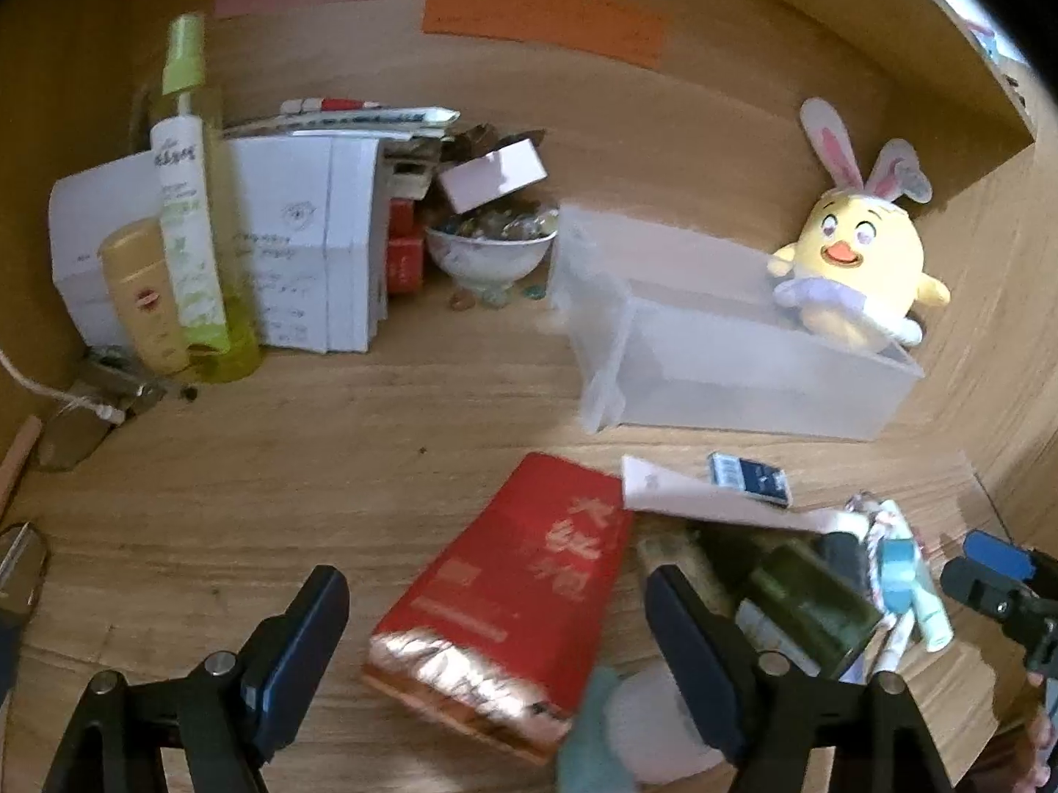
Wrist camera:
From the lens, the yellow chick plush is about 289 mm away.
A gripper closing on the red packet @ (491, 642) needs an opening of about 53 mm.
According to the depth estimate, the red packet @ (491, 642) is 106 mm from the camera.
